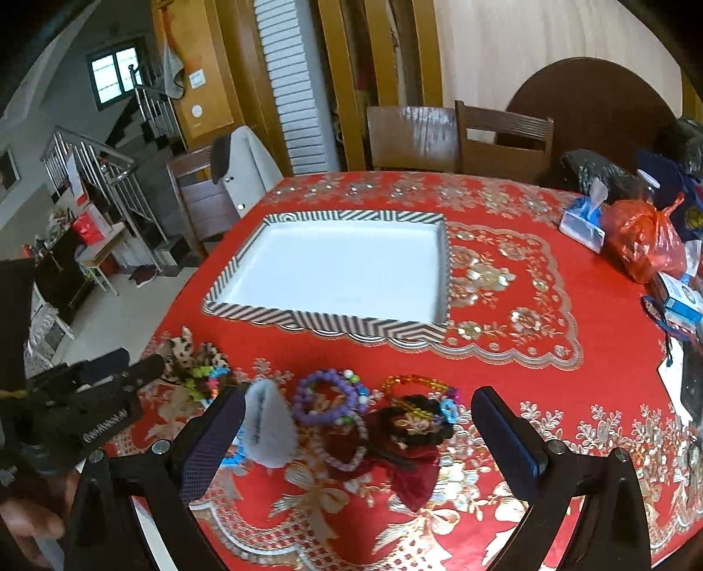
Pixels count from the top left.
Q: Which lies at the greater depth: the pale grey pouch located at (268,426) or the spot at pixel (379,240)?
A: the spot at pixel (379,240)
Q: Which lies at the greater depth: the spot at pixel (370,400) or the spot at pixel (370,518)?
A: the spot at pixel (370,400)
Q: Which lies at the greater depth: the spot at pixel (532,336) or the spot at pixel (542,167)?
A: the spot at pixel (542,167)
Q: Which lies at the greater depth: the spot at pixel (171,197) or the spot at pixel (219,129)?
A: the spot at pixel (171,197)
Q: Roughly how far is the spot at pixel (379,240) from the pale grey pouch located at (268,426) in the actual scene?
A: 13.0 inches
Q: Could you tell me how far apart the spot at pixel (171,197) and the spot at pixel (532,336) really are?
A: 109.2 inches
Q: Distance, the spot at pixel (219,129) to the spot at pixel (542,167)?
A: 54.4 inches
